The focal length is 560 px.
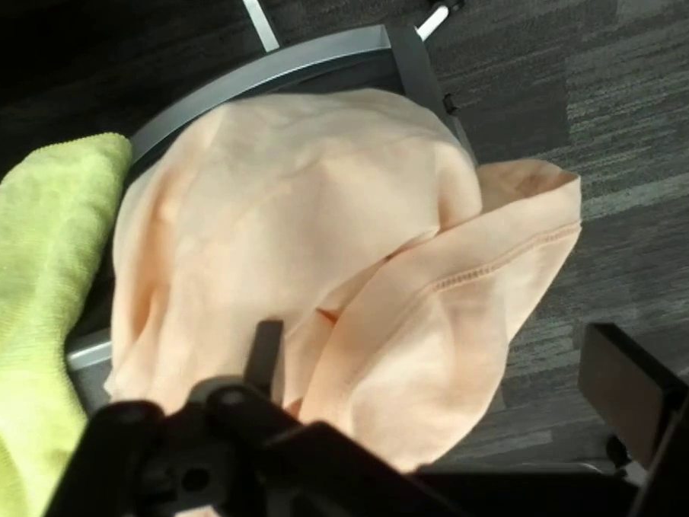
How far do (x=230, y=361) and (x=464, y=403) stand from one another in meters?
0.087

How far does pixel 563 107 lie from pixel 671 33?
275mm

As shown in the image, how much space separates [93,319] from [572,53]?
138.4 cm

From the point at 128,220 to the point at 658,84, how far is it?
5.080 ft

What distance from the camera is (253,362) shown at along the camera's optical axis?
5.15 inches

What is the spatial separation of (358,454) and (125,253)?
0.129 meters

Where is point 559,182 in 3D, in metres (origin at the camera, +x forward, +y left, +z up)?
(0.231, -0.087, 0.031)

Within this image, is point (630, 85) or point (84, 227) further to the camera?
point (630, 85)

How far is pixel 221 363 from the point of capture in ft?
0.571

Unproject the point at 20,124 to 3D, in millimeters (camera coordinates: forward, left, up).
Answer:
(1348, 791, 328)

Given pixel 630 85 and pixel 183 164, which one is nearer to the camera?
pixel 183 164

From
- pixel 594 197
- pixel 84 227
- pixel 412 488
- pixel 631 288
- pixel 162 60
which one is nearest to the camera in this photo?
pixel 412 488

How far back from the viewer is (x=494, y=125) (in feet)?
4.763

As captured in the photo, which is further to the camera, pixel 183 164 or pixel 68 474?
pixel 183 164

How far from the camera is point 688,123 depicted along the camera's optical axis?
148.3cm

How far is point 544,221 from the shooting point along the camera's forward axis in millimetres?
213

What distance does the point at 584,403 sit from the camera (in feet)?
6.708

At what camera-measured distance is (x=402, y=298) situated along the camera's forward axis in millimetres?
193

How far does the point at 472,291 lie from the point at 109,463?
14.1cm

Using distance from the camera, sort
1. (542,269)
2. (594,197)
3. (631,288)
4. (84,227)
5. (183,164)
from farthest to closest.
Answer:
(631,288) > (594,197) > (84,227) > (542,269) > (183,164)

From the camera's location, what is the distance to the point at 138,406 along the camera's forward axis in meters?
0.106

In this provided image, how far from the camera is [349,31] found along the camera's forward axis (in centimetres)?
74.2

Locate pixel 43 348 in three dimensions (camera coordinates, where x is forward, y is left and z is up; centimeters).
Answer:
(22.8, 12.5, -3.7)
